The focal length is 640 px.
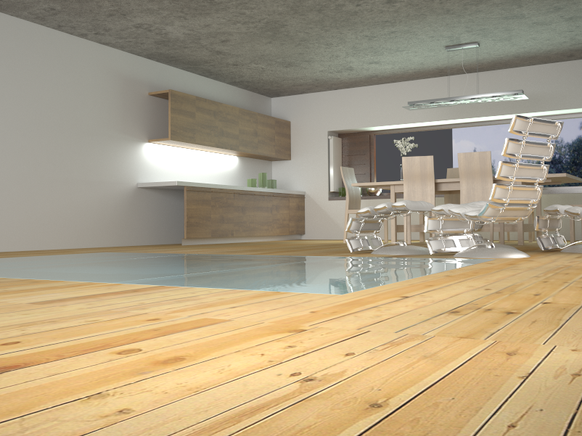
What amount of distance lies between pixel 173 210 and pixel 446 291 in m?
6.89

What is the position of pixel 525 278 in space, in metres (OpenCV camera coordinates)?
(1.04, 0.27, 2.86)

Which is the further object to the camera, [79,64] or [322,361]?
[79,64]

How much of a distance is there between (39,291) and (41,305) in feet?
1.63

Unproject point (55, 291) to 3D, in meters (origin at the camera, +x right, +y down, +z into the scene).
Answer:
(-0.89, 0.28, 2.46)

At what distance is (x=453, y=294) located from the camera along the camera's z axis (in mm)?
2244

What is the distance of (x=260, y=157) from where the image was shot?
34.0ft

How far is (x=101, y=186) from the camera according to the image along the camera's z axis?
7.71m

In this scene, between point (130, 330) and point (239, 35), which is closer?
point (130, 330)

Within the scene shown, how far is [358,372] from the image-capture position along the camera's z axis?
108cm

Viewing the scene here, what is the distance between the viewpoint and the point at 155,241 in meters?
8.53

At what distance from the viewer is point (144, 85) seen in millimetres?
8353

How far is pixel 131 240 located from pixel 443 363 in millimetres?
7362

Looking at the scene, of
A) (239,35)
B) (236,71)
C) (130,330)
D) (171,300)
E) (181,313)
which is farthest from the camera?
(236,71)

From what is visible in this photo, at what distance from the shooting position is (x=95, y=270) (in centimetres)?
365

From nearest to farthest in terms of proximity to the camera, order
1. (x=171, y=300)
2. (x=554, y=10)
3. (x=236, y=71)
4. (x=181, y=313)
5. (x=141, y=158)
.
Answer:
(x=181, y=313) → (x=171, y=300) → (x=554, y=10) → (x=141, y=158) → (x=236, y=71)

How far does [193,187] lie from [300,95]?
341 centimetres

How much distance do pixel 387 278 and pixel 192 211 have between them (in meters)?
5.58

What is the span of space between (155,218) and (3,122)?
2.48 meters

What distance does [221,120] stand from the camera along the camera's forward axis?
9.19 meters

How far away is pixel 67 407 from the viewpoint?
89cm

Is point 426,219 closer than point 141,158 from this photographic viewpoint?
Yes

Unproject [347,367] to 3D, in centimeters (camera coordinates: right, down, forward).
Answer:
(10, 26, 111)
